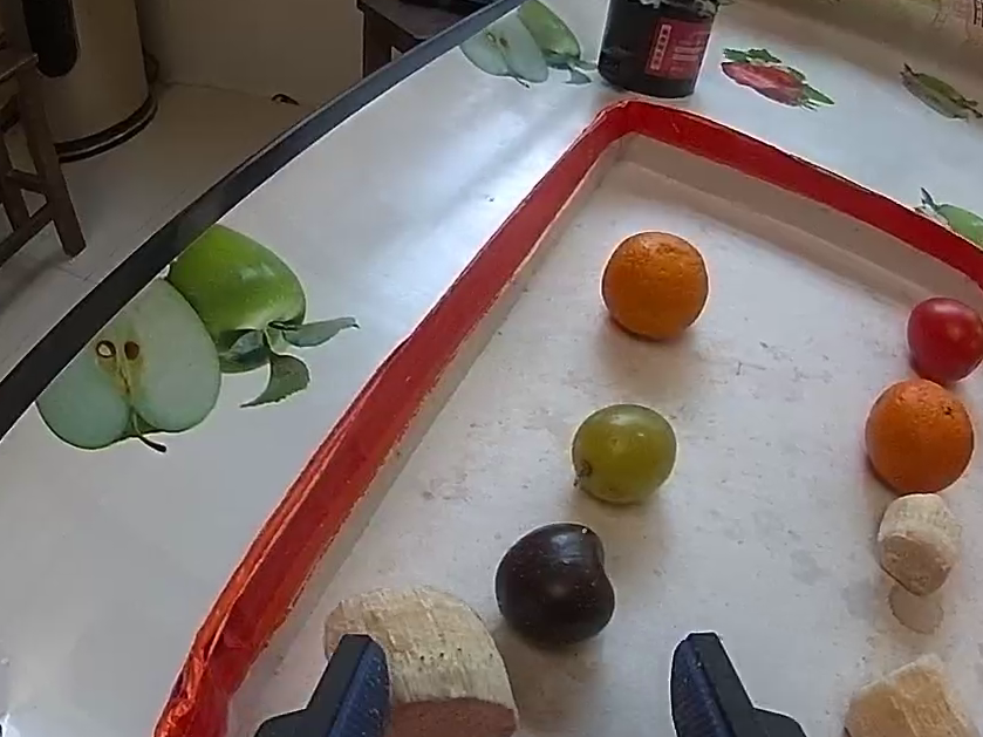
The green fruit at pixel (x=623, y=452) has a width of 1.1 inches.
A grasp on the dark plum at pixel (x=553, y=582) requires a jaw opening of about 1.0 inches.
The segment joining the dark plum at pixel (x=553, y=582) and the green fruit at pixel (x=623, y=452) has a length of 1.7 inches.
The straight-line distance between the red-rimmed tray at pixel (x=376, y=447) and the banana chunk at pixel (x=436, y=675) is 2.6 inches.
